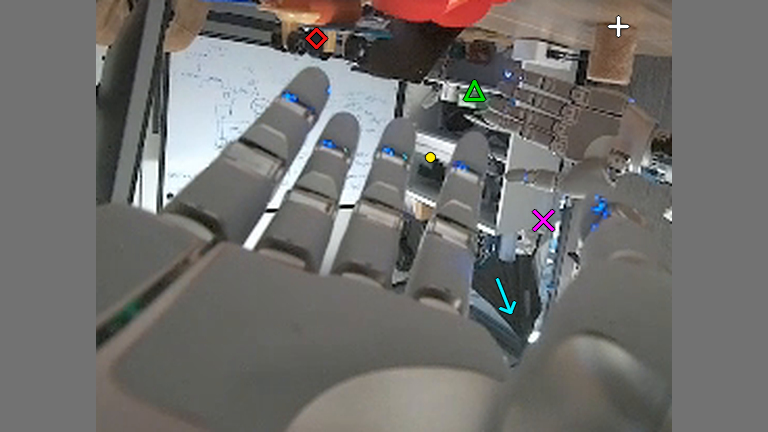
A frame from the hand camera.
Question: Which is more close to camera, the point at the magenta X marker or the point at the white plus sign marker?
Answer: The point at the white plus sign marker is nearer.

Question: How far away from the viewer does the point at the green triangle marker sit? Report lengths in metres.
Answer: 2.4 m, roughly.

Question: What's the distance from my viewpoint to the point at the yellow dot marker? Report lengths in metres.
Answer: It's 2.8 m away.

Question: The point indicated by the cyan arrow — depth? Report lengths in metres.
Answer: It's roughly 2.7 m from the lens.

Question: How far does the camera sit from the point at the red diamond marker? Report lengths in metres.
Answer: Roughly 1.0 m.

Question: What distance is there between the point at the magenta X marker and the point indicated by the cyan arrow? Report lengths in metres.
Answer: 0.6 m

